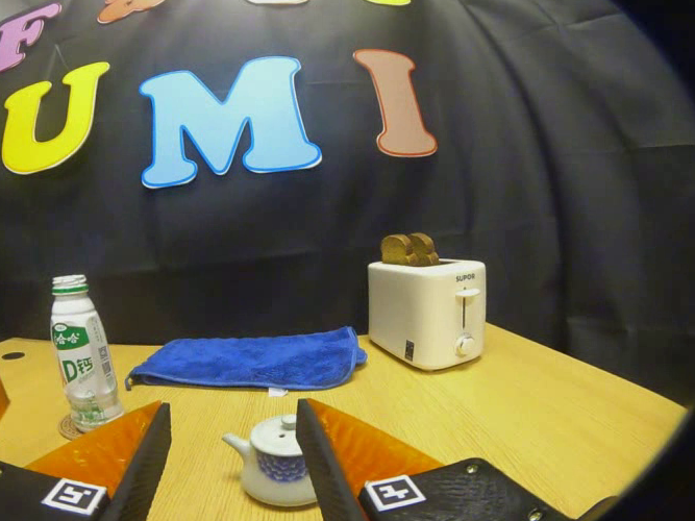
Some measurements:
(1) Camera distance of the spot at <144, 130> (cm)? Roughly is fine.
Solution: 59 centimeters
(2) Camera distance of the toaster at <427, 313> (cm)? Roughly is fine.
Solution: 48 centimeters
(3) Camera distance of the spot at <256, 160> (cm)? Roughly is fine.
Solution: 66 centimeters
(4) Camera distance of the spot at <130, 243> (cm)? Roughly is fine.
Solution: 59 centimeters
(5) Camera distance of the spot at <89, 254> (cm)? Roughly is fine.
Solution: 56 centimeters
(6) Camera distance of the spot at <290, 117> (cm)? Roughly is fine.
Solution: 68 centimeters
